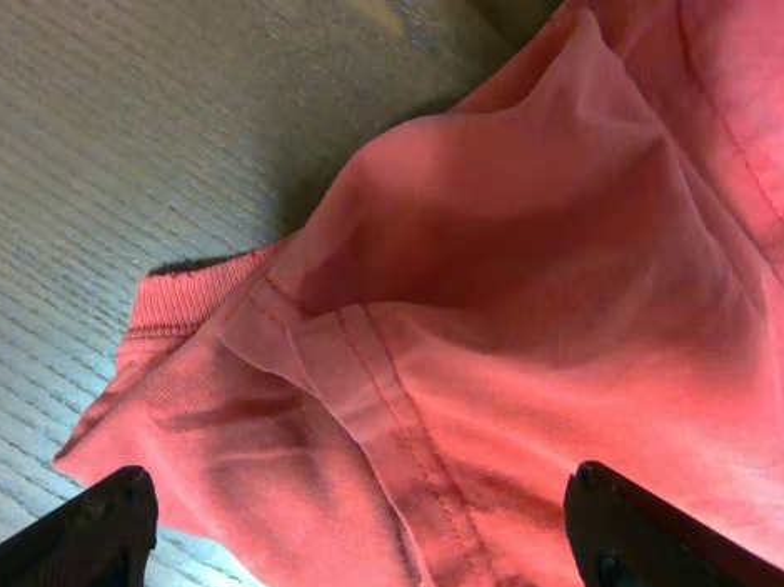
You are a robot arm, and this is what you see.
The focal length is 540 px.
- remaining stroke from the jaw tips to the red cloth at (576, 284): 2 inches
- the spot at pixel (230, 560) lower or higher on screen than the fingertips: lower
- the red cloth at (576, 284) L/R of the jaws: right
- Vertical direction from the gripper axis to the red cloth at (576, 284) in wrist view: up
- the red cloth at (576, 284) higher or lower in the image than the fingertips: higher
